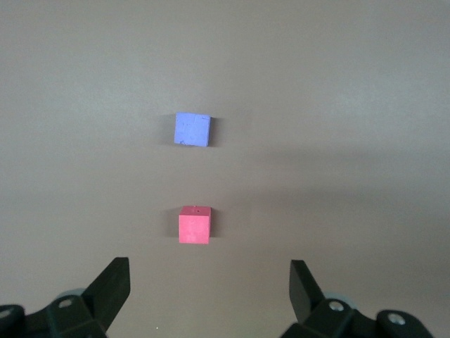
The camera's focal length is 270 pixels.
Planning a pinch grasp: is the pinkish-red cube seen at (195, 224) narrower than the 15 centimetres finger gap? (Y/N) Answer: Y
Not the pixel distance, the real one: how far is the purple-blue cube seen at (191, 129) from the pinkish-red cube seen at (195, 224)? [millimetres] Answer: 185 millimetres
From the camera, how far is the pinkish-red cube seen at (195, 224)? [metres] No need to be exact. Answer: 0.54 metres
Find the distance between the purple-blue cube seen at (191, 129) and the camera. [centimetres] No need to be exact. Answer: 51 centimetres
